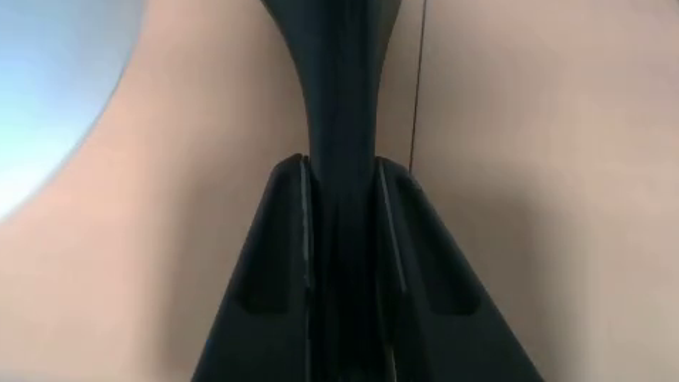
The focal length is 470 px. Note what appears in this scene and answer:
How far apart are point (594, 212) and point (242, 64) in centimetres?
11.5

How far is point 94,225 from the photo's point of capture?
13.9 cm

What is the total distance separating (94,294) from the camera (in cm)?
13.2

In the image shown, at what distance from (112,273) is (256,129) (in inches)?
2.41

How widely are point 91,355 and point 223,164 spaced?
6.7 cm

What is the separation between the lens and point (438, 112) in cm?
14.5

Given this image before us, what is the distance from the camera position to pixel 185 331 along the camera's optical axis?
129 mm

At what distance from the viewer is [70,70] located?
0.146 meters

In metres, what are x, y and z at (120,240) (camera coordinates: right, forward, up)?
(-0.067, 0.137, -0.015)

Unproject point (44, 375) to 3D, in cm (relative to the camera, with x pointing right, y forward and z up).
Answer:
(-8.4, 12.6, -5.3)

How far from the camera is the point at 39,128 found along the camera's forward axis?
0.145m

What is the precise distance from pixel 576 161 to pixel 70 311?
15.3 centimetres

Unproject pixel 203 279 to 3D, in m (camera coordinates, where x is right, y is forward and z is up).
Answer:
(-0.039, 0.133, -0.025)

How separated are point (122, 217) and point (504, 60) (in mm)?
129

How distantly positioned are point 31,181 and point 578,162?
0.554ft

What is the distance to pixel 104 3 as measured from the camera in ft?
0.485

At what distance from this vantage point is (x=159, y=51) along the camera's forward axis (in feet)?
0.505

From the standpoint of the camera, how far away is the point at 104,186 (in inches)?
5.59
